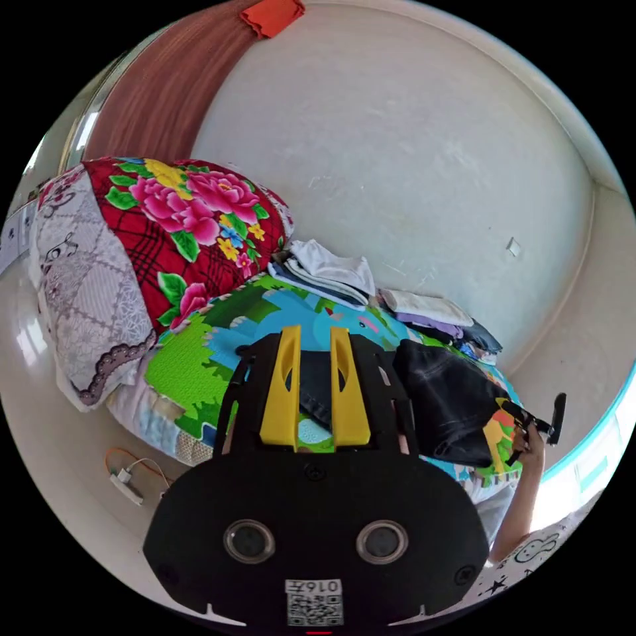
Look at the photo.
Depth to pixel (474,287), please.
101.7 cm.
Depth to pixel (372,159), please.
75.8 cm.
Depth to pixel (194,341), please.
33.4 cm.
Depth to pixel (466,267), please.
96.5 cm.
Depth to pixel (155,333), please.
25.6 cm.
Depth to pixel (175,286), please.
28.7 cm.
